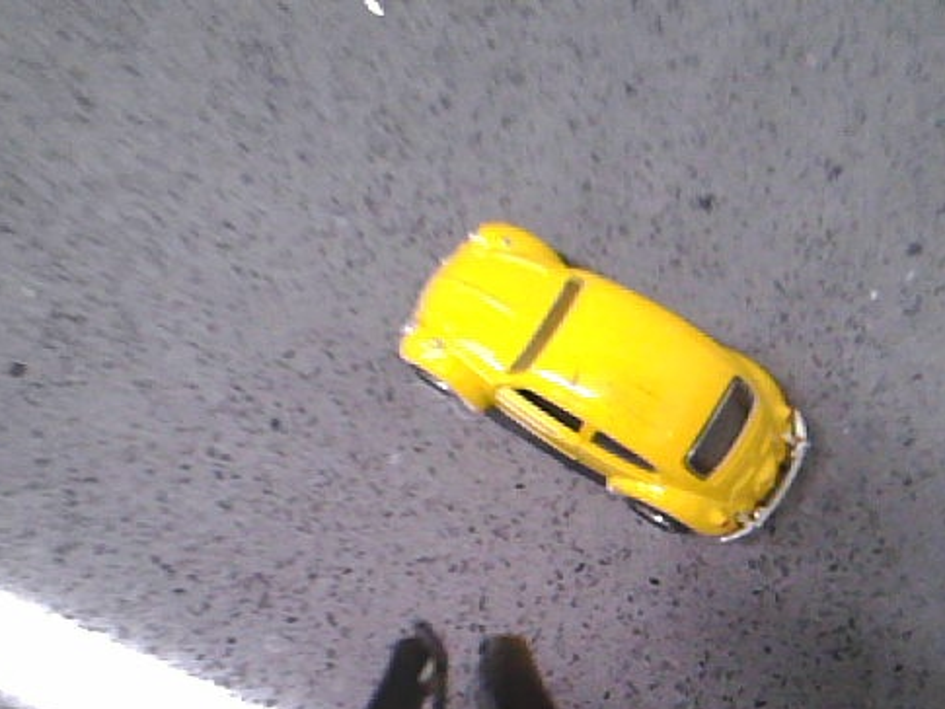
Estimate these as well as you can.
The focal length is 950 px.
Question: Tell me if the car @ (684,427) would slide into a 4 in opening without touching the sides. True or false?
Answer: true

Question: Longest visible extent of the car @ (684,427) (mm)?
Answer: 108 mm

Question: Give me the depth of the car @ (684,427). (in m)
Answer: 0.230 m

